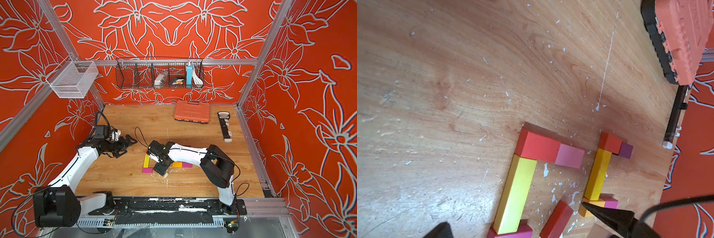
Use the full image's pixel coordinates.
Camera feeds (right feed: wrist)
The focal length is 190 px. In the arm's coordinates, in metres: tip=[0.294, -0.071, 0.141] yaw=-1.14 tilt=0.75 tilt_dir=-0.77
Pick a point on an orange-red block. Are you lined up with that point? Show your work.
Orange-red block: pixel (539, 146)
Spot straight below the gripper: (461, 159)
Error right in the picture ≈ 0.090 m
Error up in the picture ≈ -0.004 m
Picture right, in the arm's axes = (cos(yaw), sin(yaw)) = (cos(-1.14), sin(-1.14)) = (0.418, -0.909)
Picture up, in the arm's axes = (-sin(yaw), cos(yaw)) = (0.909, 0.418)
Move = error right × picture right + error up × picture up = 0.090 × (0.418, -0.909) + (-0.004) × (0.909, 0.418) = (0.034, -0.083) m
Goal = tip + move = (0.294, -0.071) + (0.034, -0.083) = (0.328, -0.154) m
Length of the move = √(0.034² + (-0.083)²) = 0.090 m
Lined up (within 0.02 m)? 0.090 ≥ 0.02, so no
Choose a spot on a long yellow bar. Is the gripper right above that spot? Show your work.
Long yellow bar: pixel (515, 195)
Spot straight below the gripper: (461, 159)
Error right in the picture ≈ 0.054 m
Error up in the picture ≈ -0.055 m
Picture right, in the arm's axes = (cos(yaw), sin(yaw)) = (cos(-1.14), sin(-1.14)) = (0.418, -0.909)
Picture up, in the arm's axes = (-sin(yaw), cos(yaw)) = (0.909, 0.418)
Move = error right × picture right + error up × picture up = 0.054 × (0.418, -0.909) + (-0.055) × (0.909, 0.418) = (-0.027, -0.072) m
Goal = tip + move = (0.294, -0.071) + (-0.027, -0.072) = (0.267, -0.143) m
Length of the move = √((-0.027)² + (-0.072)²) = 0.077 m
Lined up (within 0.02 m)? 0.077 ≥ 0.02, so no
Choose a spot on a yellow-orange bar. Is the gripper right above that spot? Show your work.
Yellow-orange bar: pixel (597, 174)
Spot straight below the gripper: (461, 159)
Error right in the picture ≈ 0.225 m
Error up in the picture ≈ -0.083 m
Picture right, in the arm's axes = (cos(yaw), sin(yaw)) = (cos(-1.14), sin(-1.14)) = (0.418, -0.909)
Picture up, in the arm's axes = (-sin(yaw), cos(yaw)) = (0.909, 0.418)
Move = error right × picture right + error up × picture up = 0.225 × (0.418, -0.909) + (-0.083) × (0.909, 0.418) = (0.019, -0.239) m
Goal = tip + move = (0.294, -0.071) + (0.019, -0.239) = (0.313, -0.310) m
Length of the move = √(0.019² + (-0.239)²) = 0.240 m
Lined up (within 0.02 m)? 0.240 ≥ 0.02, so no
